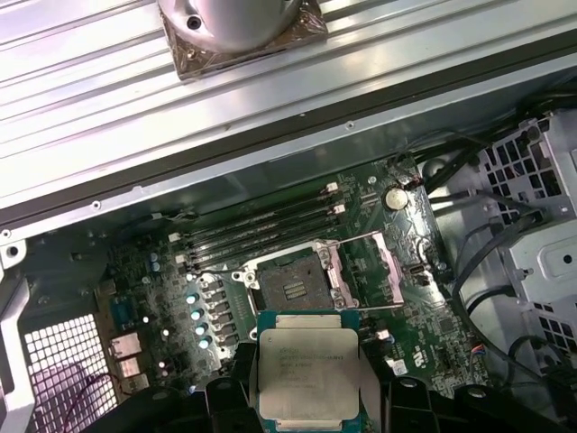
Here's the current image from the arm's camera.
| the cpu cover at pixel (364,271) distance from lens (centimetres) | 32.6 |
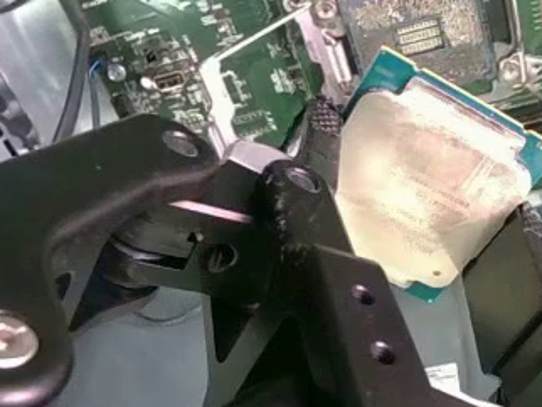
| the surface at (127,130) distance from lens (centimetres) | 10.3 |
